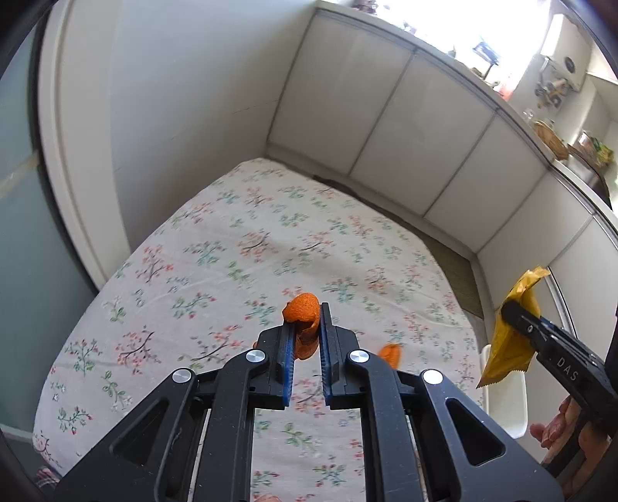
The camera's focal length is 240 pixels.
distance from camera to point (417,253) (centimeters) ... 48
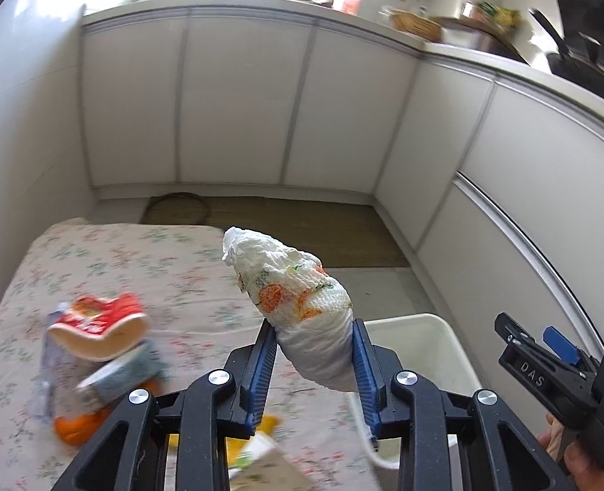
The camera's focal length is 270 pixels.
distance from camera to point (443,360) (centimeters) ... 40
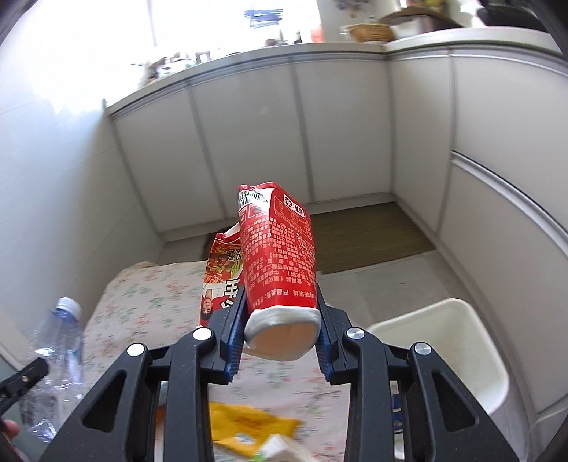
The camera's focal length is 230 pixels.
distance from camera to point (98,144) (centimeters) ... 62
